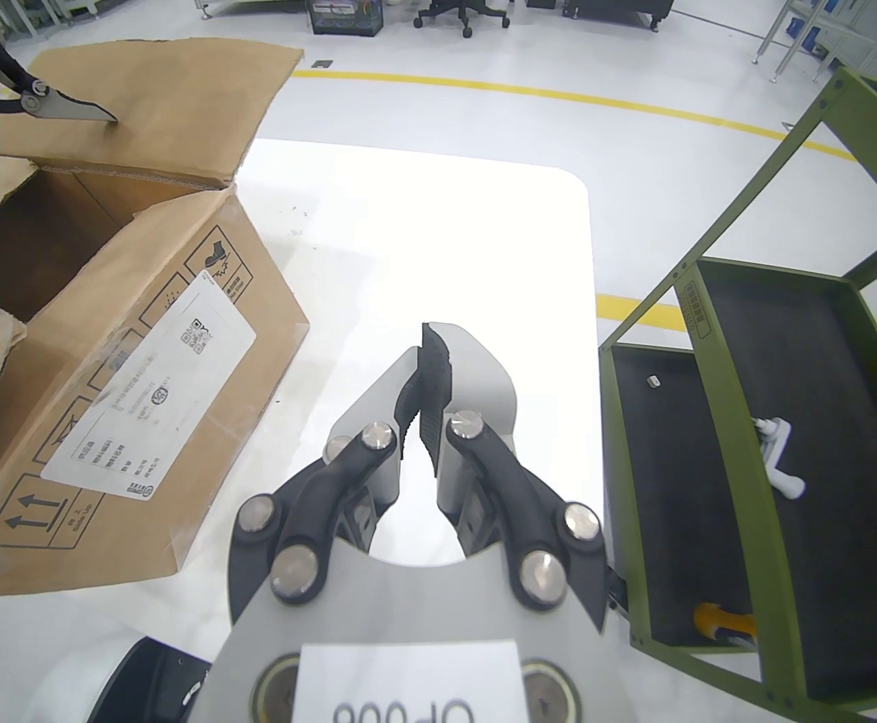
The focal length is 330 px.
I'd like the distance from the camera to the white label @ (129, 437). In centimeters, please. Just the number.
17.4
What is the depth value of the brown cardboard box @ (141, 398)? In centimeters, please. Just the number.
17.7
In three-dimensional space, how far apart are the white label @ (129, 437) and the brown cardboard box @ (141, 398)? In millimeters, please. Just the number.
23
